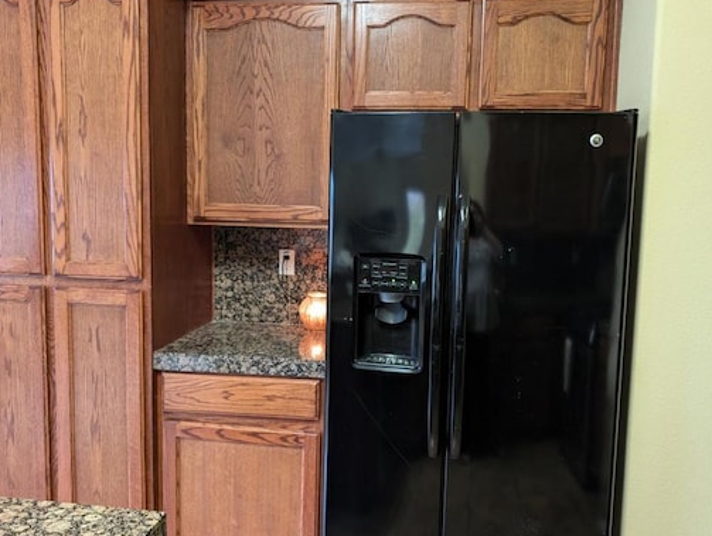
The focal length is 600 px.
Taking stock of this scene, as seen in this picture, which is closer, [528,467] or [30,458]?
[528,467]

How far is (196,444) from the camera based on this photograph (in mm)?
2127

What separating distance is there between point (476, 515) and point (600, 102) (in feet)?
4.80

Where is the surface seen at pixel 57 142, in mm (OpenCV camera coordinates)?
(-1019, -429, 2058)

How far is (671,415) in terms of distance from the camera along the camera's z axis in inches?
69.7

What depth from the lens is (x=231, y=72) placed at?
7.53ft

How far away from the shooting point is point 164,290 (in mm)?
2190

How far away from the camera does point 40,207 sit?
2086 mm

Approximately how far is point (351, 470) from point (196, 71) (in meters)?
1.56

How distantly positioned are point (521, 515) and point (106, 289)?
1.53 m

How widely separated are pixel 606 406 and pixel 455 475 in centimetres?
48

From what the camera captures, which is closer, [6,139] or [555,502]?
[555,502]

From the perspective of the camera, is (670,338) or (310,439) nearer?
(670,338)

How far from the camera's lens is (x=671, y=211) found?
1.74 metres

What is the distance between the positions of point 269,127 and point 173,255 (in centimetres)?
60

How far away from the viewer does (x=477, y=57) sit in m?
2.19

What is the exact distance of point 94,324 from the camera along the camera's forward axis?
210 centimetres

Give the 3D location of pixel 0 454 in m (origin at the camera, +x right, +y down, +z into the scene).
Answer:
(-1.29, 0.68, 2.18)

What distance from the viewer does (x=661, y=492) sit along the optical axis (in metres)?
1.79

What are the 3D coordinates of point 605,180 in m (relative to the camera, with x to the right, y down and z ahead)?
(0.69, -0.24, 1.68)

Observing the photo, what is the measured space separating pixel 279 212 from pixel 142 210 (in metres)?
0.51
